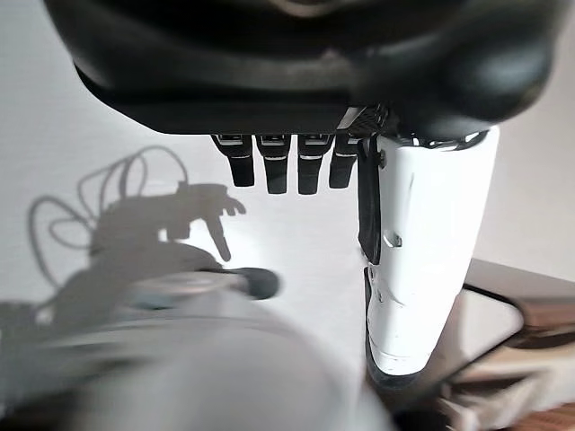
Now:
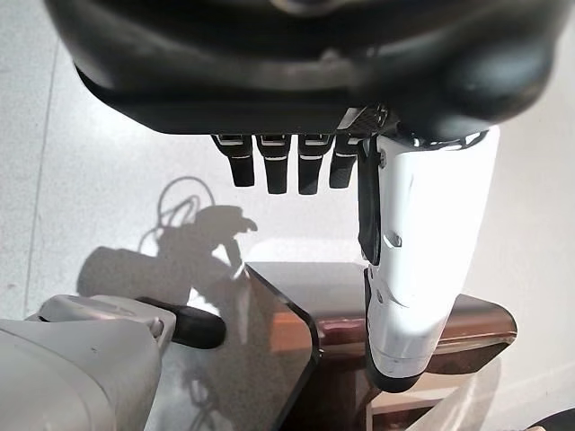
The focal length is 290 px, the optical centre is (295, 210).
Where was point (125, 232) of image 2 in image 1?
[269, 214]
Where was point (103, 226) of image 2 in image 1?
[253, 209]
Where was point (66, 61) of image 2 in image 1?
hidden
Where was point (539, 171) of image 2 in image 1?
out of view
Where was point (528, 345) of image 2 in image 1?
out of view
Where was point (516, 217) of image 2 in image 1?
out of view
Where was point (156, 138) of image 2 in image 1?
hidden
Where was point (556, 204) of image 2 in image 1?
out of view
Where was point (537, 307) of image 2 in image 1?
out of view
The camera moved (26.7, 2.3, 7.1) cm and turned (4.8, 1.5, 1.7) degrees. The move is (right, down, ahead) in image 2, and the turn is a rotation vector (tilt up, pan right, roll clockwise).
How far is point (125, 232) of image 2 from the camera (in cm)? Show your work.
Same point in image 1: (269, 214)
Lens distortion: small
With the camera's turn undone = (269, 214) rotated by (-4.8, -1.5, -1.7) degrees = (262, 239)
Shift in x = 262 - 125 = 137 px
Pixels from centre = 262 - 295 = -33 px
Depth = (focal length * move right - pixels from centre * move ahead) / shift = (290 * 26.7 - (-33) * 7.1) / 137 = (7743 - (-234.3)) / 137 = 7977.3 / 137 = 58.2 cm
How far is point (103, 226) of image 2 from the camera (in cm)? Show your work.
Same point in image 1: (253, 209)
Lens distortion: small
With the camera's turn undone = (253, 209) rotated by (-4.8, -1.5, -1.7) degrees = (245, 235)
Shift in x = 245 - 103 = 142 px
Pixels from centre = 245 - 295 = -50 px
Depth = (focal length * move right - pixels from centre * move ahead) / shift = (290 * 26.7 - (-50) * 7.1) / 142 = (7743 - (-355)) / 142 = 8098 / 142 = 57.0 cm
